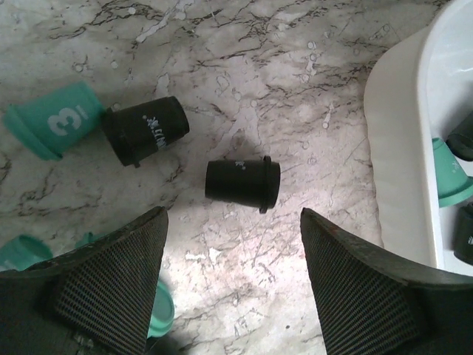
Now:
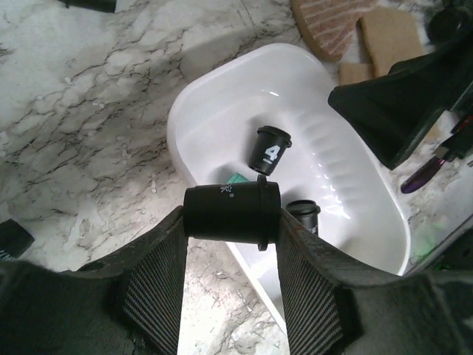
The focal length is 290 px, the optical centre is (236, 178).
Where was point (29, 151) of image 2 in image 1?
[209, 23]
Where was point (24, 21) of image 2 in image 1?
out of view
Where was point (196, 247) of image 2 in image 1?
[344, 211]
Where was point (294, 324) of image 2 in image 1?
on the gripper
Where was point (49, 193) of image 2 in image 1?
[215, 83]
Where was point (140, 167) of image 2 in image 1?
[321, 91]
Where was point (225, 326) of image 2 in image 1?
hidden
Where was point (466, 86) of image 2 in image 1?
moved
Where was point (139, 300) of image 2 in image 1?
on the gripper
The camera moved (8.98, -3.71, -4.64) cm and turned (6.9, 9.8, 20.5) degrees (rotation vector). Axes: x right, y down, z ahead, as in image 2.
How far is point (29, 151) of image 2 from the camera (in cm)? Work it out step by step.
In image 1: (209, 23)
Lens distortion: small
Without the rotation = (209, 23) rotated by (-6.9, -9.8, -20.5) degrees = (114, 86)
Disparity in x = 114 - 29 = 85 px
Pixels from centre = 114 - 236 = -122 px
Depth = (focal length * move right - pixels from centre * move ahead) / disparity = (290 * 8.98 - (-122) * (-4.64)) / 85 = (2604.2 - 566.08) / 85 = 2038.12 / 85 = 24.0 cm
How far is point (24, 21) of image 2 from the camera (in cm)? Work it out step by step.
In image 1: out of view, so can't triangulate
Estimated depth ~ 23.9 cm
